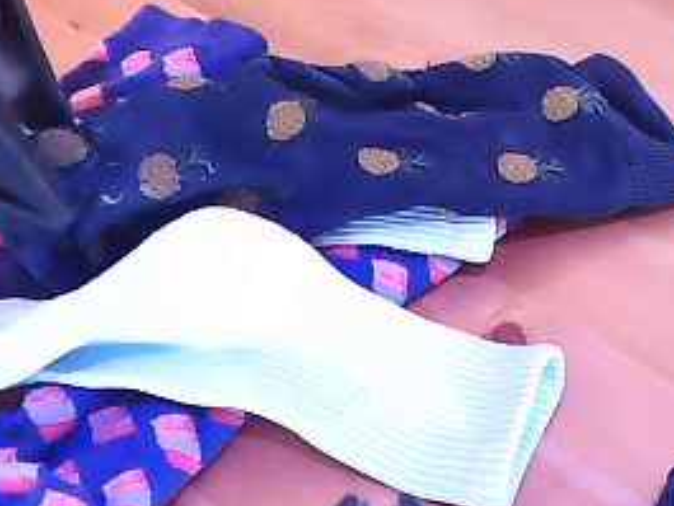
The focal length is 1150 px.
1. Is the spot at pixel (x=324, y=212) less than 20in away from where the picture was taken? Write 1 for yes and 0 for no.
1
2. Could you estimate how far the spot at pixel (x=550, y=385) is from the camera? A rough figure will do.
About 16in.
3. Please report the distance between the lens and the spot at pixel (x=464, y=260). A rough figure will do.
Close to 17in.
4. The spot at pixel (x=337, y=288) is how far from the camera? A rough figure will do.
Around 16in.
